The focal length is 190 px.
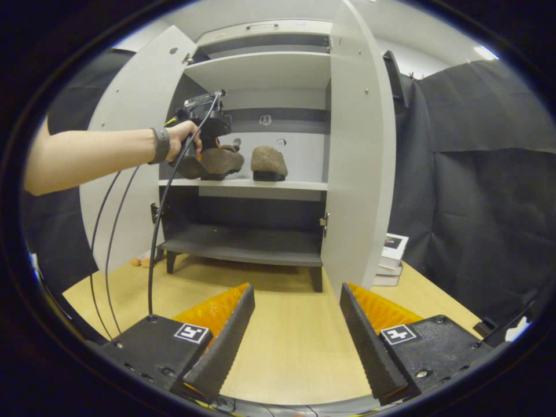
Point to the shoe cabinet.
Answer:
(261, 63)

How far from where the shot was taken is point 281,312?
355 millimetres

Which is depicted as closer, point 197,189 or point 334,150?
point 334,150

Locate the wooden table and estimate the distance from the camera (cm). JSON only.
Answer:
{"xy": [284, 353], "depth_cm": 23.2}

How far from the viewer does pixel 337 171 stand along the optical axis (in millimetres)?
311

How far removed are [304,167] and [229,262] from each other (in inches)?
18.25

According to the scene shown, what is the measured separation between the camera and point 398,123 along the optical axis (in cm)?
79.0

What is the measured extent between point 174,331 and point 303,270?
52.9 centimetres

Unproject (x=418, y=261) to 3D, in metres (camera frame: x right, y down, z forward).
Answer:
(0.940, 0.407, 0.939)

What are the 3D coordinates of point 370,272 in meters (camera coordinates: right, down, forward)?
(0.099, 0.079, 0.172)

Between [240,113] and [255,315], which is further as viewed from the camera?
[240,113]

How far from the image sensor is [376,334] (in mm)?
64

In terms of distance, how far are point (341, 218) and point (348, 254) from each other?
0.223 ft

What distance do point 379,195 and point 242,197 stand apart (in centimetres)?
57.8

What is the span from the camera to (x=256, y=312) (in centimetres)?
35.4

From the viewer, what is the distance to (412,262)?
951 mm

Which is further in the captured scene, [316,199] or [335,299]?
[316,199]

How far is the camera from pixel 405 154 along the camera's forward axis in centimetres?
82.7

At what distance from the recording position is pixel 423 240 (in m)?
0.905
